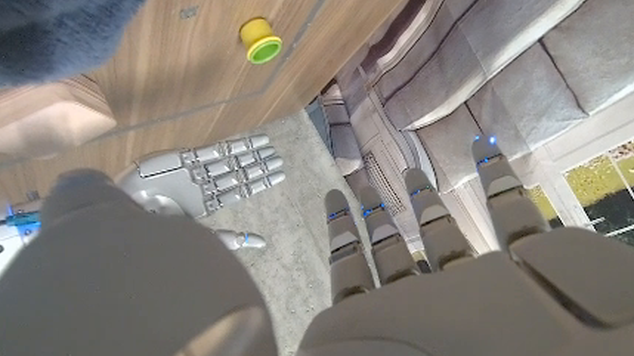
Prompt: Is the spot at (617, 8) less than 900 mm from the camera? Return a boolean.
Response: True

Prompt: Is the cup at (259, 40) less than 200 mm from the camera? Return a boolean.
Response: False

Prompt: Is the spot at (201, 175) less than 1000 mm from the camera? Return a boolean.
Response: True

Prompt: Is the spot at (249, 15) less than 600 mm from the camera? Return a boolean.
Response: True

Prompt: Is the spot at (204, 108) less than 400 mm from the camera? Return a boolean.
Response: False

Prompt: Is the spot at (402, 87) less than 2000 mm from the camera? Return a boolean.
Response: True

